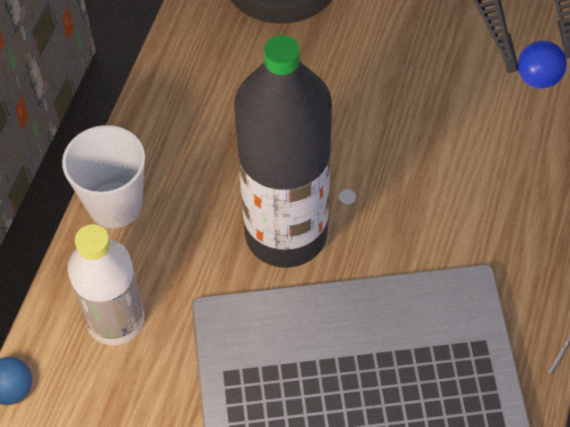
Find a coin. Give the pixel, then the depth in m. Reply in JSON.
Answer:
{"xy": [347, 197], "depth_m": 1.336}

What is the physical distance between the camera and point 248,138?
3.641 feet

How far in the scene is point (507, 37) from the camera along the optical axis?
1101 millimetres

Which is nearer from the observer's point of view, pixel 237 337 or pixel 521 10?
pixel 237 337

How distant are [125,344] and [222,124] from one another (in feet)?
0.931

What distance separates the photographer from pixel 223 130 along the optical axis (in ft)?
4.542

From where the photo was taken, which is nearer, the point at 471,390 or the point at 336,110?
the point at 471,390

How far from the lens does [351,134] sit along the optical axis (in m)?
1.379

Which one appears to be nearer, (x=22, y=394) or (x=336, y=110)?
(x=22, y=394)

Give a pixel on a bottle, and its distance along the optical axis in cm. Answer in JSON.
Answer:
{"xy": [105, 286], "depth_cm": 115.1}

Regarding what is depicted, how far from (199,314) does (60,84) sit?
1025 millimetres

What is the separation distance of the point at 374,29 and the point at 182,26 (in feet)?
0.740

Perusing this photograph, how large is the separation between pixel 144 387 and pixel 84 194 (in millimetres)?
202

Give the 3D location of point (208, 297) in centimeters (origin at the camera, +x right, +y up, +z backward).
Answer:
(-7.7, -8.6, -126.6)

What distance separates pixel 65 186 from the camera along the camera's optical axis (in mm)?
2158

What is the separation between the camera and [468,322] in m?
1.248

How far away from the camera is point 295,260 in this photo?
128.4 centimetres

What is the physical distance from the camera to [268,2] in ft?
4.697

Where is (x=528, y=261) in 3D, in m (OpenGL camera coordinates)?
(0.254, -0.051, -1.296)
